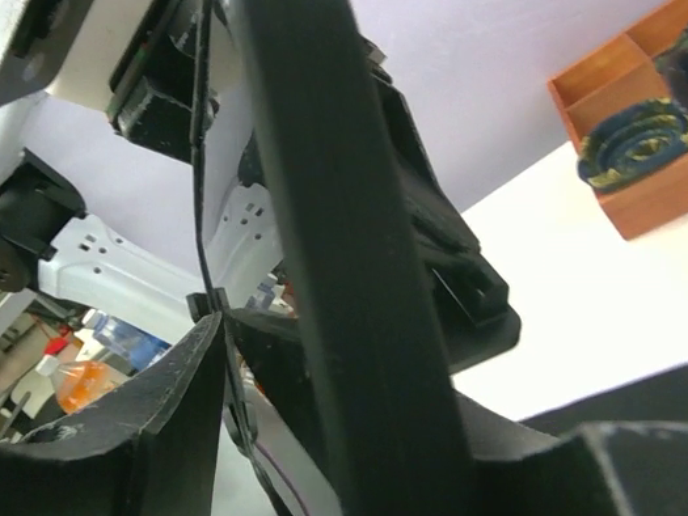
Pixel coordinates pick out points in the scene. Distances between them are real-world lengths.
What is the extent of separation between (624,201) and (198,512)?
1.518 ft

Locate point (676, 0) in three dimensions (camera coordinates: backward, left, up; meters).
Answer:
(-0.613, -0.339, 0.264)

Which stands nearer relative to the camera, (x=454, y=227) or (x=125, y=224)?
(x=454, y=227)

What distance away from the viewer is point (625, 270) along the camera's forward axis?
479 millimetres

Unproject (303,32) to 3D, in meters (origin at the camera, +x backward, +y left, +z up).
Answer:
(-0.060, 0.004, 0.024)

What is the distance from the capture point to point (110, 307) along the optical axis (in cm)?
44.0

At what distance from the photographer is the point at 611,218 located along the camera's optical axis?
48.5 centimetres

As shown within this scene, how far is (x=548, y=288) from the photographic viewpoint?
0.524 meters

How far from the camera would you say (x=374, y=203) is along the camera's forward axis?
0.057 meters

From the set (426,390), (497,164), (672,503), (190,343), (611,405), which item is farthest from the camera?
(497,164)

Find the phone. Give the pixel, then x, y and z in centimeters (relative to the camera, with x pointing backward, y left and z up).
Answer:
(342, 246), at (-5.6, 0.0, 0.1)

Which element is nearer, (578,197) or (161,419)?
(161,419)

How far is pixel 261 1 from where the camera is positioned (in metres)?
0.060

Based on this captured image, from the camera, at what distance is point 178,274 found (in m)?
0.463

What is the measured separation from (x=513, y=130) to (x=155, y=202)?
471 millimetres

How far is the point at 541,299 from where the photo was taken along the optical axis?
20.42 inches

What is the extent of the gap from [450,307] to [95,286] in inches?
12.37
